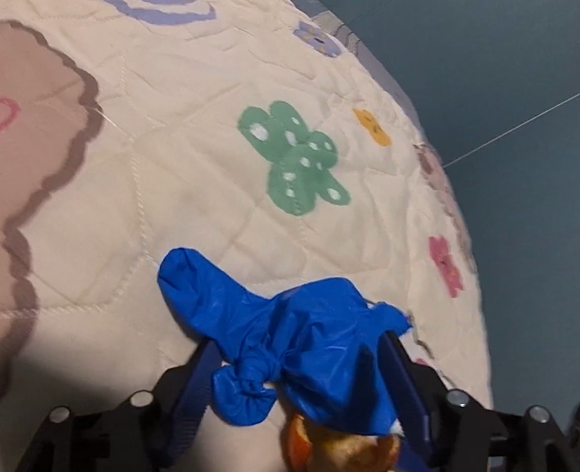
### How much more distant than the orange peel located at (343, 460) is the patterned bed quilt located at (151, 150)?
1 in

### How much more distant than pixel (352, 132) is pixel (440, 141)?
43 in

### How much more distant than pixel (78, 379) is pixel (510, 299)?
26 in

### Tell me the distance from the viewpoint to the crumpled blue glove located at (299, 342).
4 in

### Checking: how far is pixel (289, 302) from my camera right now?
5 in

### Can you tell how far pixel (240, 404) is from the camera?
4 in

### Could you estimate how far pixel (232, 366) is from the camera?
4 in

